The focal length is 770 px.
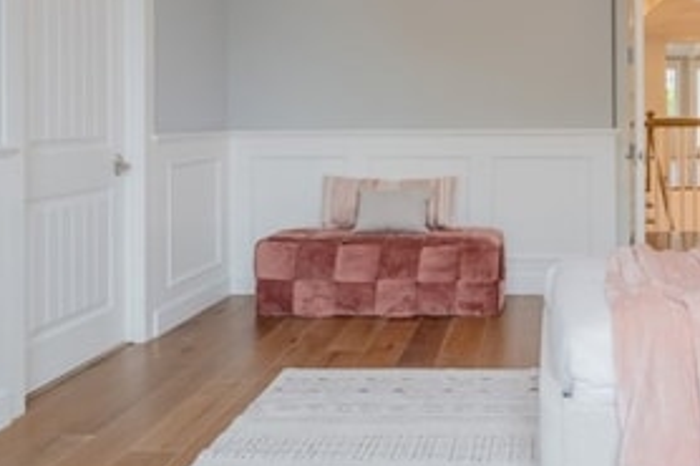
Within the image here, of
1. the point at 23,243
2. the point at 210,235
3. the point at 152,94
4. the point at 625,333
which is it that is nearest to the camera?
the point at 625,333

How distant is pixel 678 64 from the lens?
12.2 metres

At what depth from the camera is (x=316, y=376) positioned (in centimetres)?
363

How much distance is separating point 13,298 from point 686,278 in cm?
251

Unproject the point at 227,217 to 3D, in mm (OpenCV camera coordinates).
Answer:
(-746, -122, 5343)

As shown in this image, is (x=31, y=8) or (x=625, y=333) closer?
(x=625, y=333)

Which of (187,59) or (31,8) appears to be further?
(187,59)

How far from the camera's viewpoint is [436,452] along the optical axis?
2.73m

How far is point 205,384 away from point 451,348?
3.68 ft

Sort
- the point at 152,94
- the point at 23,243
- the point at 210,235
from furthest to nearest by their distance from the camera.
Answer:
the point at 210,235 → the point at 152,94 → the point at 23,243

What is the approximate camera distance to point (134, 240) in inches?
170

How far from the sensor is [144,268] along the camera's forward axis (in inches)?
171

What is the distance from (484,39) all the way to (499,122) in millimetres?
547

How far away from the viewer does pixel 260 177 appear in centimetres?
531

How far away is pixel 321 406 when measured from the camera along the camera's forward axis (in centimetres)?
326

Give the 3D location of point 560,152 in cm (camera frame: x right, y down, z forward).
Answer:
(135, -51, 480)

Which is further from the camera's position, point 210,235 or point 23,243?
point 210,235

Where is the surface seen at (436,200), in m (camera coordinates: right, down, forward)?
(0.55, -0.21, 4.87)

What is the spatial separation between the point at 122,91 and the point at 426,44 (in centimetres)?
183

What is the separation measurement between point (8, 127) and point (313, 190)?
2262mm

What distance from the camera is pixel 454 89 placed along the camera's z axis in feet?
16.2

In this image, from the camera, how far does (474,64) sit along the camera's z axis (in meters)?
4.86

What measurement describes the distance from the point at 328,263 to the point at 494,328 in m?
1.04
